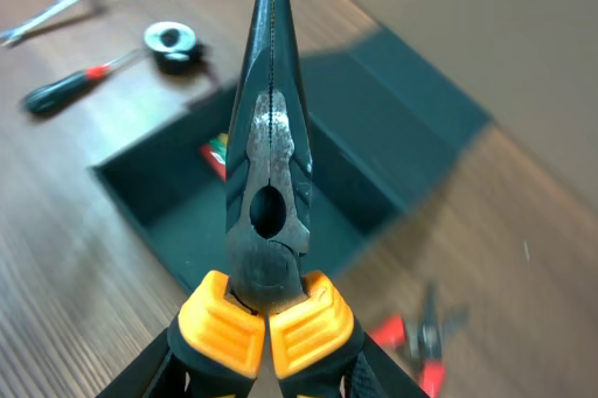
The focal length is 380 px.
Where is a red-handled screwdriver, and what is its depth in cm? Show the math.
Location: (53, 97)
Endpoints: (26, 110), (142, 52)
Size in the image = √((142 − 26)² + (110 − 52)²) = 130 px
Actual size ≈ 14.5 cm
Distance = focal length × actual size ÷ size in the image = 380 × 14.5 ÷ 130 = 42.4 cm
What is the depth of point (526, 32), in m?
0.392
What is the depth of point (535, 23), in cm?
38.2
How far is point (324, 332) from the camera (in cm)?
7.6
